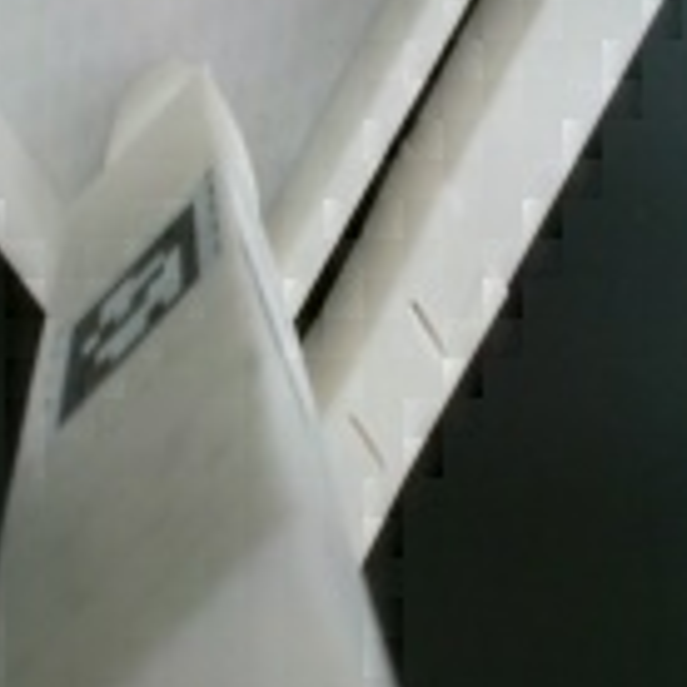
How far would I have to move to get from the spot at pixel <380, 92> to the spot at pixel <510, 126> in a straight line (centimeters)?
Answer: 2.8 cm
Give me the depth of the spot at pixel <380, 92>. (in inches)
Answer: 6.8 in
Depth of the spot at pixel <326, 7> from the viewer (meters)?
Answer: 0.187 m
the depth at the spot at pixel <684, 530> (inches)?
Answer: 9.4 in
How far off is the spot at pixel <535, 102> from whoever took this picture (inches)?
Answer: 6.8 in
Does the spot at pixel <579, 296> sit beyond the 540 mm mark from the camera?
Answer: Nope
